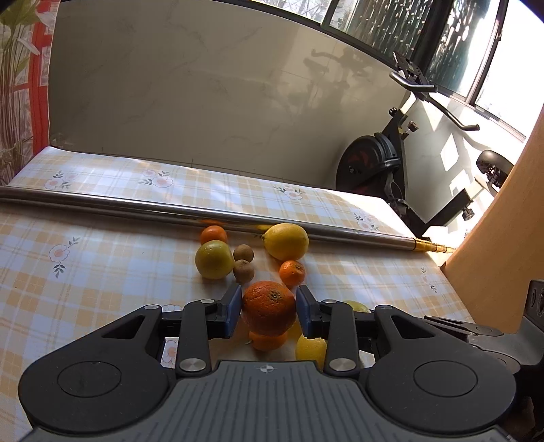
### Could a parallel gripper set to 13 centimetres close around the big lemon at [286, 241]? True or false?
True

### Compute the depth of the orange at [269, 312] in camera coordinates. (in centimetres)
12.8

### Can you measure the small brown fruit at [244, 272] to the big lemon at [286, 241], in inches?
3.0

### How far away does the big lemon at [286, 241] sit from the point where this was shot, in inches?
13.9

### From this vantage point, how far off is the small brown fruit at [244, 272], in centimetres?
31.7

